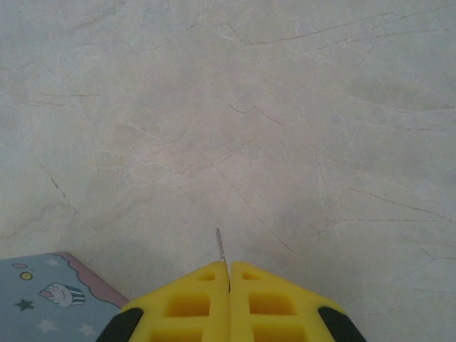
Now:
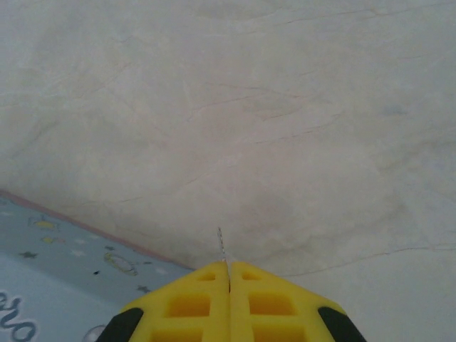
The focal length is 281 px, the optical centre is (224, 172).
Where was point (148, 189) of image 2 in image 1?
hidden
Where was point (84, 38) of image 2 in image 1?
[196, 100]
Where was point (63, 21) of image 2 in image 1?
[174, 75]
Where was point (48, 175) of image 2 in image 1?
[132, 261]
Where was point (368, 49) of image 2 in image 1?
out of view
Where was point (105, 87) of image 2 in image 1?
[215, 166]
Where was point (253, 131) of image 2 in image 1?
[413, 271]
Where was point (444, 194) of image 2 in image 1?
out of view
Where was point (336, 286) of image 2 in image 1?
out of view
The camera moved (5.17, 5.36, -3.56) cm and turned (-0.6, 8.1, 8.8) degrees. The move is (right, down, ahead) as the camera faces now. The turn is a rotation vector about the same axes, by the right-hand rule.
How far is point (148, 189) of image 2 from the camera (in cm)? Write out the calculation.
Match in image 1: hidden, so can't triangulate
Estimated depth: about 16.9 cm
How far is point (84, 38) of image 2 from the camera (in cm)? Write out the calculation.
Match in image 1: (196, 100)
Lens distortion: small
Corrected for the turn = (196, 100) rotated by (0.6, -8.1, -8.8) degrees = (144, 103)
Parallax in y = 103 - 38 = 65 px
Pixels from centre = 103 - 172 = -69 px
Depth = (focal length * move down - pixels from centre * move ahead) / parallax = (281 * 5.36 - (-69) * (-3.56)) / 65 = (1506.16 - 245.64) / 65 = 1260.52 / 65 = 19.4 cm
